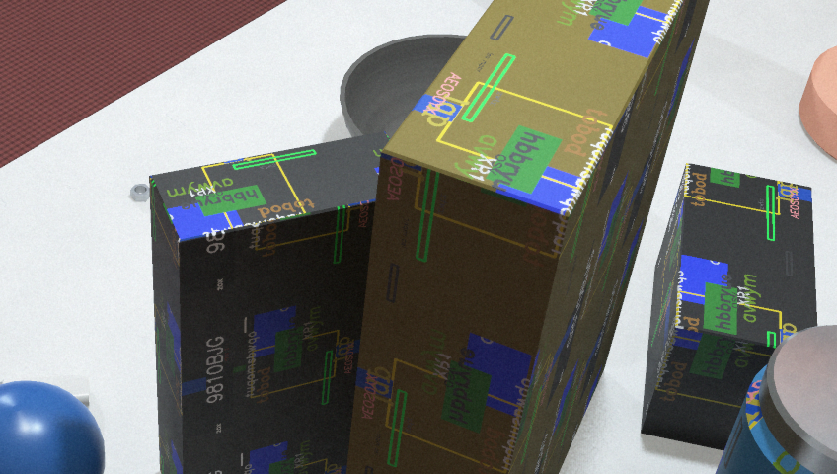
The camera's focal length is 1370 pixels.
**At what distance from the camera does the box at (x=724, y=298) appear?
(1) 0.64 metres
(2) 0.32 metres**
(1)

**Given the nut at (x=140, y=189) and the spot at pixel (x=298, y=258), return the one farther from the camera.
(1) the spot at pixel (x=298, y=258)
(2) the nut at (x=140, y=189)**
(2)

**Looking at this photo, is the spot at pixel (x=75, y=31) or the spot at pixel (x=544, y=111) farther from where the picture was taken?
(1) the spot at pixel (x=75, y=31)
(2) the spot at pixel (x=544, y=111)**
(1)

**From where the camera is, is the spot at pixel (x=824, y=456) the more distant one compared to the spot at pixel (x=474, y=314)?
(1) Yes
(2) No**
(1)

